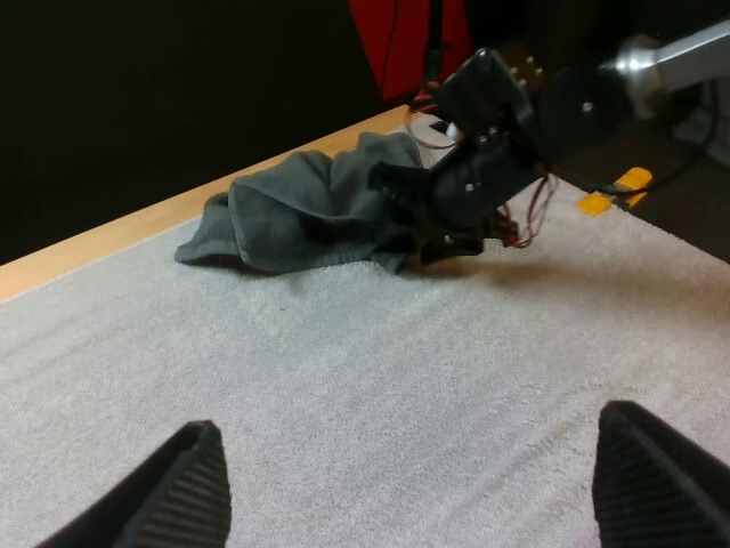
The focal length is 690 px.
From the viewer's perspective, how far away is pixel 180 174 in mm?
1257

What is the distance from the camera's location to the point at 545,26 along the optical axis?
1148mm

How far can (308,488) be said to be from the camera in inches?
19.64

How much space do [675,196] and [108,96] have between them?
0.850 m

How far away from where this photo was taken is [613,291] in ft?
2.227

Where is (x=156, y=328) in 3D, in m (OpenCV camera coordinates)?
(-0.200, 0.038, 0.627)

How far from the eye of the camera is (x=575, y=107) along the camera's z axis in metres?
0.499

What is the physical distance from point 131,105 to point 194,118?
115 millimetres

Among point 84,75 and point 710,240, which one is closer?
point 710,240

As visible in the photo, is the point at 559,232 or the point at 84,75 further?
the point at 84,75

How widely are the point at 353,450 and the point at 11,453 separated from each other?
0.831 ft

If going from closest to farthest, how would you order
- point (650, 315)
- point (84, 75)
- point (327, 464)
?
point (327, 464) < point (650, 315) < point (84, 75)

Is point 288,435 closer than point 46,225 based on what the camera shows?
Yes

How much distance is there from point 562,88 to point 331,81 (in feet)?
3.120

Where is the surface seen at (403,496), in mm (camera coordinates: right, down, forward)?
(17, 148, 494)

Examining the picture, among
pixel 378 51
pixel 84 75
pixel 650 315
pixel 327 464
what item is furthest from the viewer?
pixel 378 51

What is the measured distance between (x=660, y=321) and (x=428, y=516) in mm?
307

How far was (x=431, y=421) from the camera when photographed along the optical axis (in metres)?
0.547

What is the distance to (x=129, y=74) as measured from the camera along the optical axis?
3.655ft

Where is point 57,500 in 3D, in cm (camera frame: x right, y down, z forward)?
(-22.5, 15.0, 49.0)

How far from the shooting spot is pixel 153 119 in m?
1.174

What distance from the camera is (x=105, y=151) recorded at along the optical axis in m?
1.145

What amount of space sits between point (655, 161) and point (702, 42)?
439 millimetres
